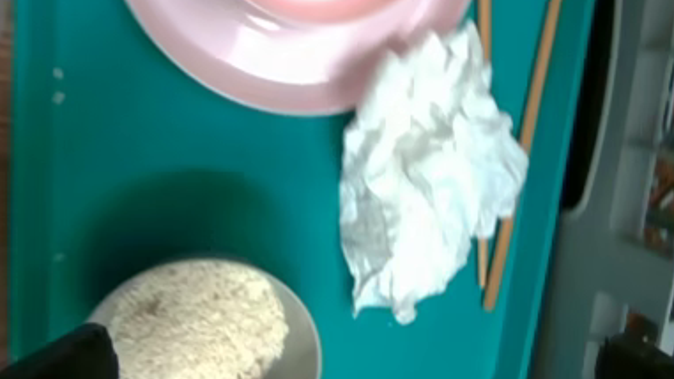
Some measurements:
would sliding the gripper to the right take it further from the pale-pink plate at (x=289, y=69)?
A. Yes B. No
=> A
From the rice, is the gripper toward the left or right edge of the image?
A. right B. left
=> A
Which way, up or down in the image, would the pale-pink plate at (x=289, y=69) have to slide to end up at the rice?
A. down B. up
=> A
